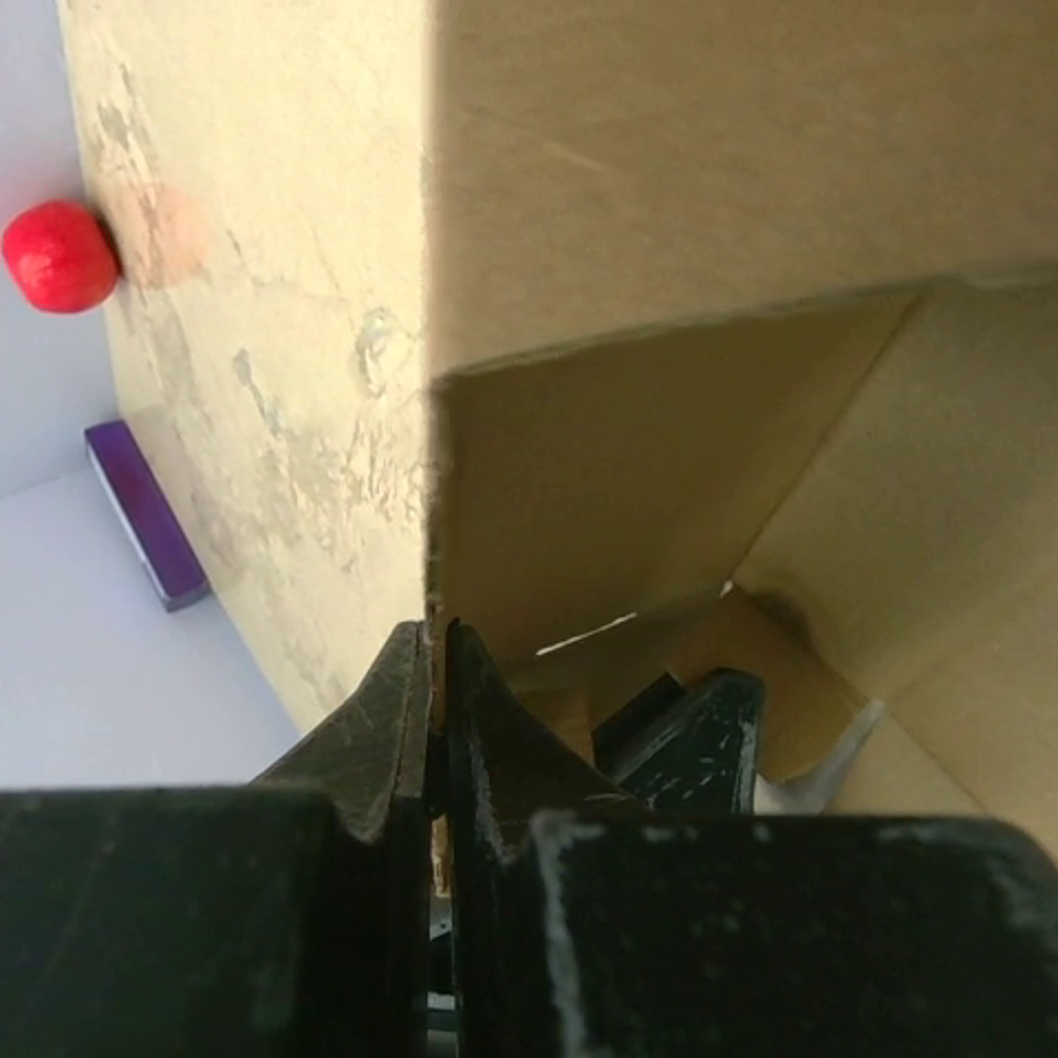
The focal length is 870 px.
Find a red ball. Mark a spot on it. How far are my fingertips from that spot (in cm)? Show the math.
Where the fingertips would meet: at (441, 646), depth ≈ 14.9 cm
Red ball: at (62, 263), depth ≈ 59.5 cm
Ahead = object depth − fingertip depth = 59.5 − 14.9 = 44.6 cm
Right of the fingertips ≈ -26.6 cm
Down from the fingertips ≈ -21.1 cm
Distance = √(ahead² + right² + down²) = √(44.6² + (-26.6)² + (-21.1)²) = 56.1 cm
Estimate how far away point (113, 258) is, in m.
0.631
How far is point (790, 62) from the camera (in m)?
0.090
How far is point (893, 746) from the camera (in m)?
0.210
